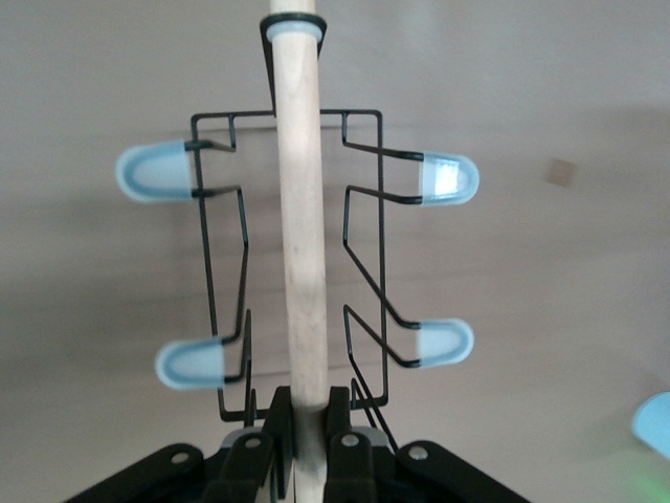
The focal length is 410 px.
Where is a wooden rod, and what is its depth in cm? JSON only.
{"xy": [294, 47], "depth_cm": 11.8}
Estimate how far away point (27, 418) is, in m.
0.394
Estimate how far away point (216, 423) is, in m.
0.427
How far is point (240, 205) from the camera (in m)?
0.359
